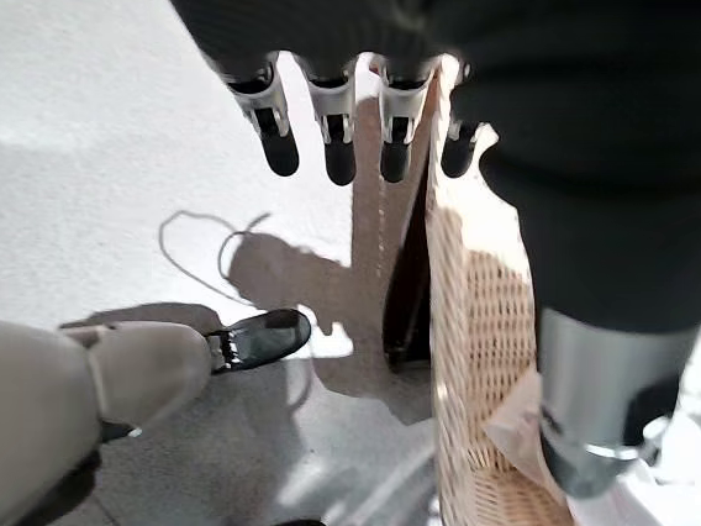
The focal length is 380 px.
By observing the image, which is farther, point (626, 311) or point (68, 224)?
point (68, 224)

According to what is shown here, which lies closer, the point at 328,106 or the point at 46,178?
the point at 328,106

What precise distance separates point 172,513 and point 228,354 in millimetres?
214

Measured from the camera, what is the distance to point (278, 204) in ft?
1.892

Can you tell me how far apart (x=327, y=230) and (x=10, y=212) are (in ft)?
1.330

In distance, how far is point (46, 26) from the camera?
538 millimetres

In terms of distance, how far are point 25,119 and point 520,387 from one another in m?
0.655

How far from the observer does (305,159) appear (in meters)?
0.603

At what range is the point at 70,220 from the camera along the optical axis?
0.501 m

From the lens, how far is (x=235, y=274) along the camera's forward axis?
21.34 inches

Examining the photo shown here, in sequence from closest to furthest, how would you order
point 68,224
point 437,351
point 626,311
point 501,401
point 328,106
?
point 626,311 → point 328,106 → point 437,351 → point 501,401 → point 68,224

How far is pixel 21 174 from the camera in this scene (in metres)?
0.497

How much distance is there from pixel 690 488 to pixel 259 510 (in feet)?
1.553

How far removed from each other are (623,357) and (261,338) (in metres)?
0.471

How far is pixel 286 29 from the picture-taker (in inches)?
2.87

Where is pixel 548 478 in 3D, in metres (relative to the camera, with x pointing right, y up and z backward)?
(0.126, -0.137, -0.240)

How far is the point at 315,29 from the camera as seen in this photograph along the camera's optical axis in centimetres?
7.1

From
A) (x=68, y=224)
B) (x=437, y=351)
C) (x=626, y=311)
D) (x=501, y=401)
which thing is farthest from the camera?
(x=68, y=224)

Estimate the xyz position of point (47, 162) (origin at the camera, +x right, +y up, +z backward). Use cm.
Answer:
(-39.4, 13.0, -50.7)

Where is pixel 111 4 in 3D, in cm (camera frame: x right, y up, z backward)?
(-34.1, 36.8, -56.6)

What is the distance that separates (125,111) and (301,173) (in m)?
0.253

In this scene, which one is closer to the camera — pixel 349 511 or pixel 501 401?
pixel 501 401

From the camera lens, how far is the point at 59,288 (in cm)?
48.3
